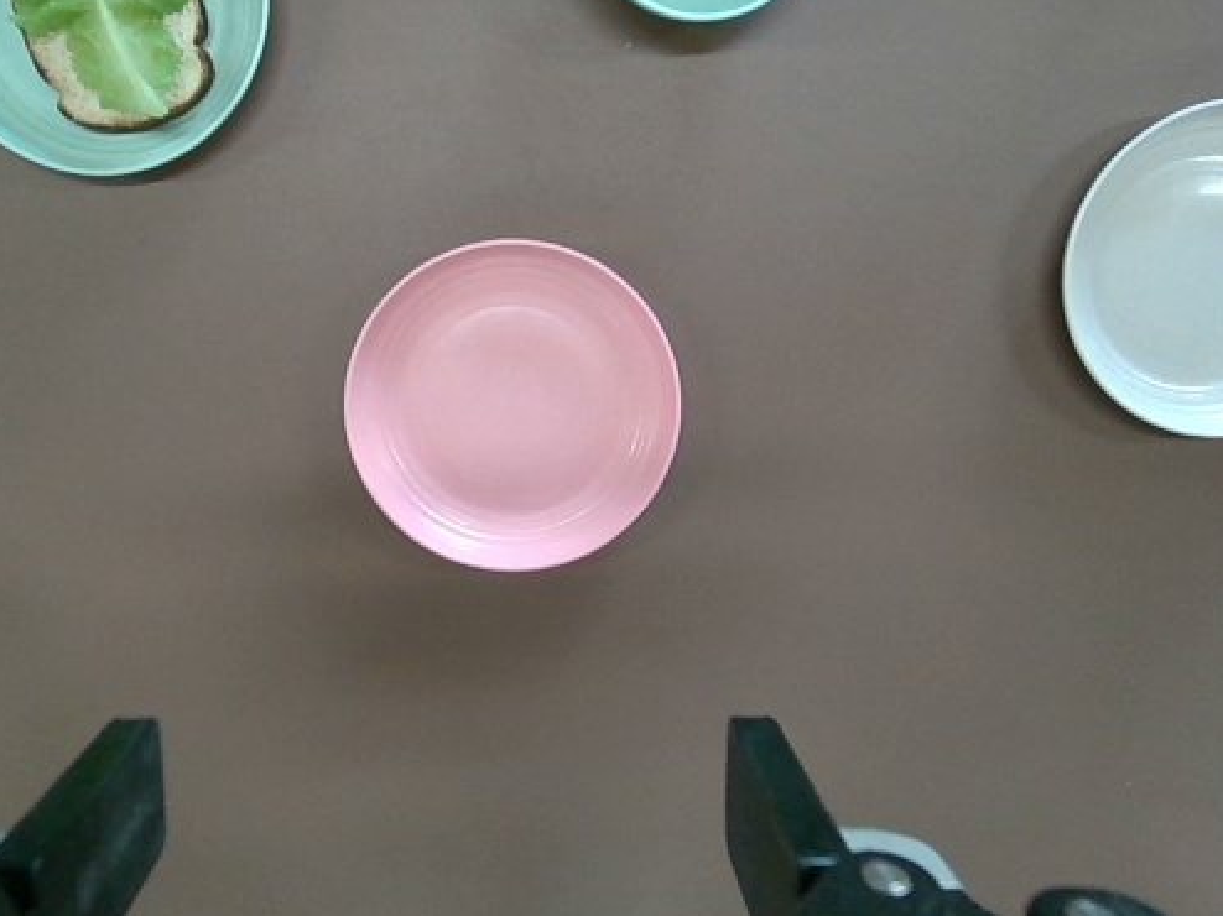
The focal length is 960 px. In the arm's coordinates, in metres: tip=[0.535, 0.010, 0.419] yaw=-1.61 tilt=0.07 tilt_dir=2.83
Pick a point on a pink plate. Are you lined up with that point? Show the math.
Pink plate: at (513, 389)
Going straight down, the gripper lands at: (504, 372)
Offset right in the image ≈ 0.006 m
Offset up in the image ≈ -0.011 m
Image right, in the arm's axes = (cos(yaw), sin(yaw)) = (cos(-1.61), sin(-1.61)) = (-0.039, -0.999)
Image up, in the arm's axes = (-sin(yaw), cos(yaw)) = (0.999, -0.039)
Move = offset right × image right + offset up × image up = 0.006 × (-0.039, -0.999) + (-0.011) × (0.999, -0.039) = (-0.011, -0.006) m
Target = tip + move = (0.535, 0.010) + (-0.011, -0.006) = (0.524, 0.004) m
Length of the move = √((-0.011)² + (-0.006)²) = 0.013 m
Lined up (within 0.02 m)? 0.013 < 0.02, so yes
